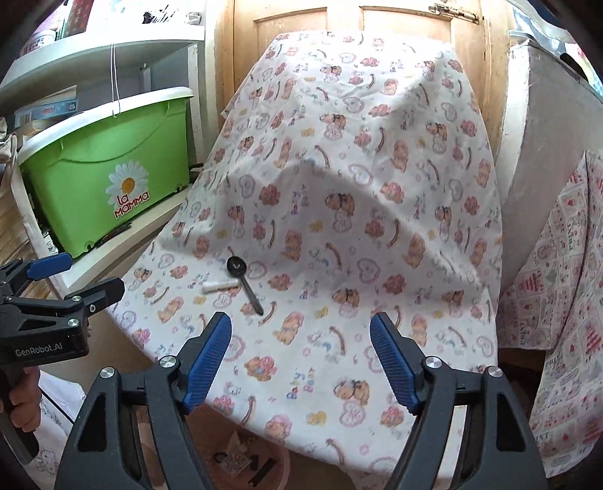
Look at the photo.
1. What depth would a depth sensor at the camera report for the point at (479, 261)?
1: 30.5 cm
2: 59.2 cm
1: 30.5 cm
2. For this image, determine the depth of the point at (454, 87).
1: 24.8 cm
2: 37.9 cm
1: 24.8 cm
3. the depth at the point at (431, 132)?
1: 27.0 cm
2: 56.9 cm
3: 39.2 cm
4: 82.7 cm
1: 27.0 cm
